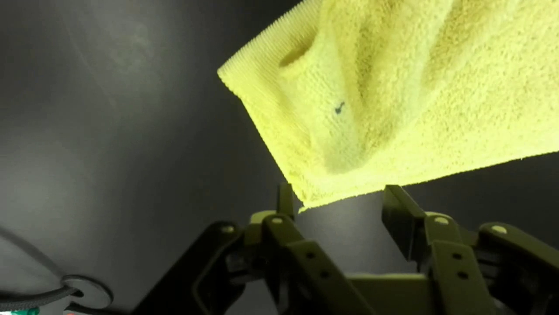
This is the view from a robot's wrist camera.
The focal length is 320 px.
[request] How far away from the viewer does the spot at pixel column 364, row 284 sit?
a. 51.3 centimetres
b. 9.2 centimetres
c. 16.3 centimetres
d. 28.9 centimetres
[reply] b
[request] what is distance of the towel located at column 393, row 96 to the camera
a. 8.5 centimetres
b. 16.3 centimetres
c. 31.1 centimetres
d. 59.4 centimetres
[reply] b
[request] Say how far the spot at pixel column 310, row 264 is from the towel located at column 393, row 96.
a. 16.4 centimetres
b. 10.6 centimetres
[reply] b
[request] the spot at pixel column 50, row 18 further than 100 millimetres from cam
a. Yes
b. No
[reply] a
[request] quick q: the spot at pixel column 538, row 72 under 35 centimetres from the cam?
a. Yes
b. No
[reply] a
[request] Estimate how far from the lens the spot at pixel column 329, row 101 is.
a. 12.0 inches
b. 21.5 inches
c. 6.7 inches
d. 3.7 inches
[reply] c
